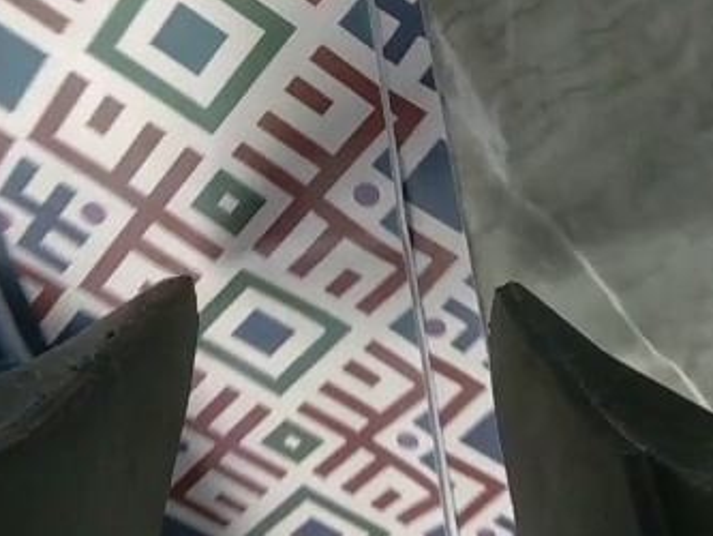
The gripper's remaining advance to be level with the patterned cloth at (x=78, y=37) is 28 millimeters.
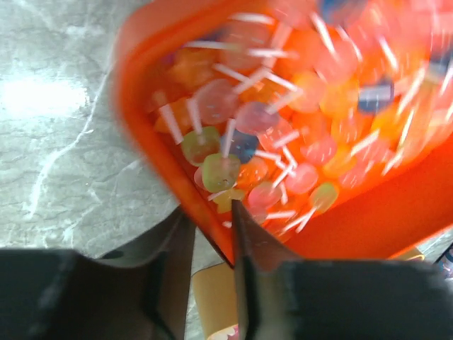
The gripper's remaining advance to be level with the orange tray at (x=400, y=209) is 12 millimeters.
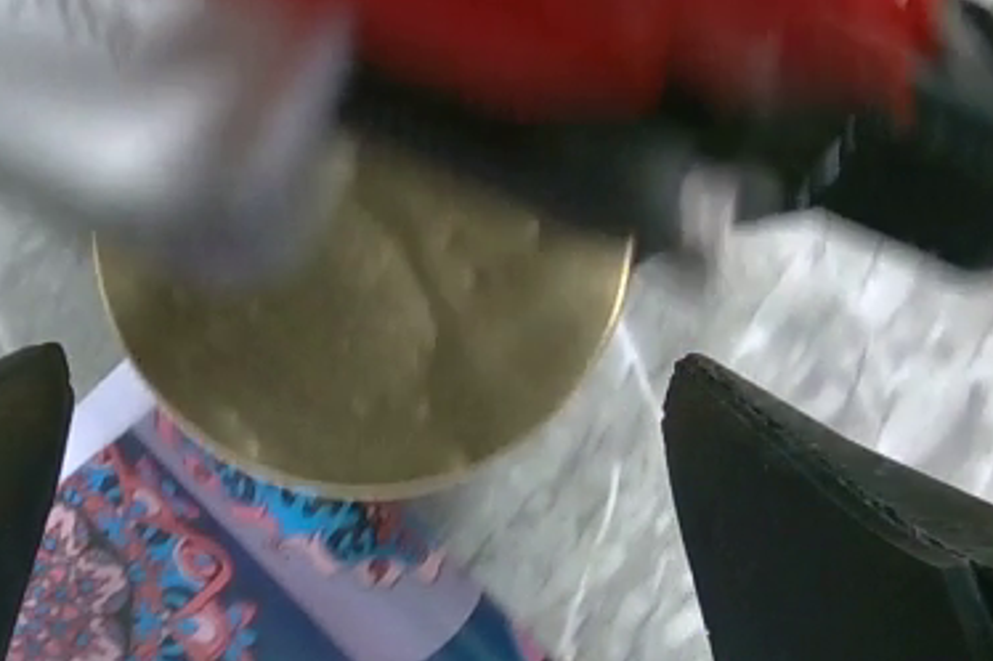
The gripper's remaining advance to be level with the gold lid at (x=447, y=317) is 9 millimeters.
